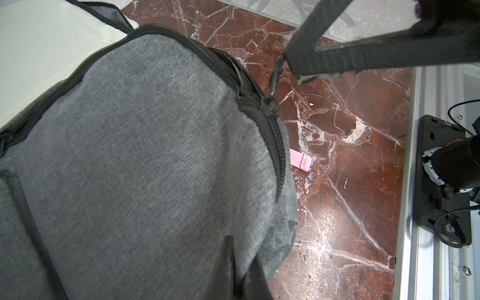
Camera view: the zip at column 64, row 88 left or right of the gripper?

Left, as far as I can tell.

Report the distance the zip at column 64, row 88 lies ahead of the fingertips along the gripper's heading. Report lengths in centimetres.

Approx. 11.2 cm.

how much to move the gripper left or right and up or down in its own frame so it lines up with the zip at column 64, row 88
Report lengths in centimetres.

Shift 17.3 cm left and 6.4 cm up.

